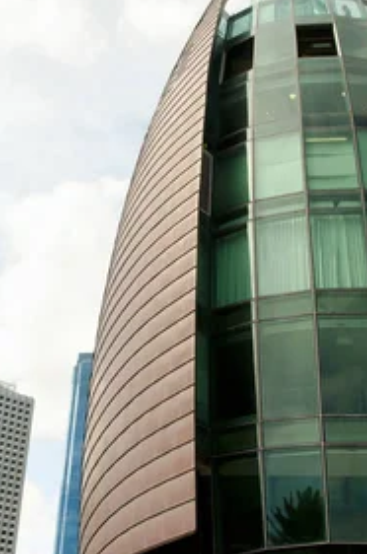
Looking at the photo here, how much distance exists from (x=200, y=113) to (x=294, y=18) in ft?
18.2

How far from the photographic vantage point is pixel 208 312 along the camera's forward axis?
20.8 meters

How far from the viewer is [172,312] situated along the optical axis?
20.0m

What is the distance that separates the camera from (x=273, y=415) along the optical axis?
1873 cm

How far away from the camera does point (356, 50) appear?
956 inches

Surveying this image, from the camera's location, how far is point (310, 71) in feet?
78.0

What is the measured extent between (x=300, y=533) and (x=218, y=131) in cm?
1180

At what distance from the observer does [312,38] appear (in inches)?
1003

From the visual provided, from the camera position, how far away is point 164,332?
20.1 metres

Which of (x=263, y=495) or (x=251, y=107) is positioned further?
(x=251, y=107)

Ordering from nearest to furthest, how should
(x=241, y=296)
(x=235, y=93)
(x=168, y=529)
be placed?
1. (x=168, y=529)
2. (x=241, y=296)
3. (x=235, y=93)

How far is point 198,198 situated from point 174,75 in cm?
929

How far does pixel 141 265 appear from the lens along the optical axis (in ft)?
76.5

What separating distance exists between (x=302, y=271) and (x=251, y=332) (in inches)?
77.0

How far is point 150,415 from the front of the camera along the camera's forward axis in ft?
64.4

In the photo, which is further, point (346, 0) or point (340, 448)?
point (346, 0)

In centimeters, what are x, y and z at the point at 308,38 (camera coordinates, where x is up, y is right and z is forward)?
(746, 390, 2549)

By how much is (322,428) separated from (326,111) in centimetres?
908

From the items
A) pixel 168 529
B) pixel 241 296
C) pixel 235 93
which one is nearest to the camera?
pixel 168 529

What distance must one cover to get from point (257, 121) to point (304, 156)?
222 centimetres

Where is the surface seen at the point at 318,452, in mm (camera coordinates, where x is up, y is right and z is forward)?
(-3823, 2941, 18016)

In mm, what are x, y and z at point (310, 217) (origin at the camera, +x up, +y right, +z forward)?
(1498, 3196, 20650)

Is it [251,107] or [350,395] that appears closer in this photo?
[350,395]
